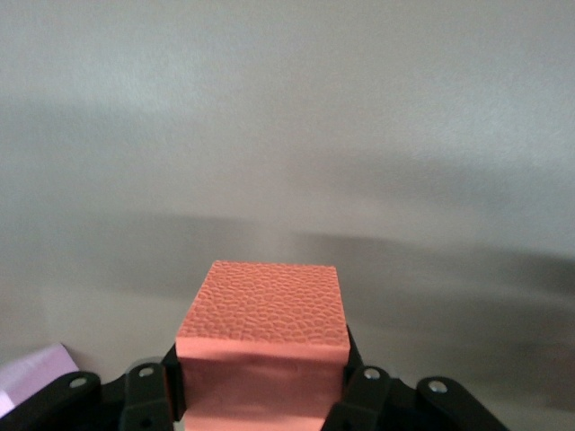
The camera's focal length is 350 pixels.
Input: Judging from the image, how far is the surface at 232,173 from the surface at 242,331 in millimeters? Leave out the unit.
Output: 168
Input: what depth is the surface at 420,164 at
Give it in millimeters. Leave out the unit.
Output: 264
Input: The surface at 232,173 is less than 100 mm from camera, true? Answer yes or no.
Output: No.
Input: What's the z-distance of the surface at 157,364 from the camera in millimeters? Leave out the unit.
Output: 121
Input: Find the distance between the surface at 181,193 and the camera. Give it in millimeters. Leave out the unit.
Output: 277
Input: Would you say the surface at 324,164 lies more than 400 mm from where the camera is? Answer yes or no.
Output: No.
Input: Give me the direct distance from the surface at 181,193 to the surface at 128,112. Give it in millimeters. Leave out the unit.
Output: 72
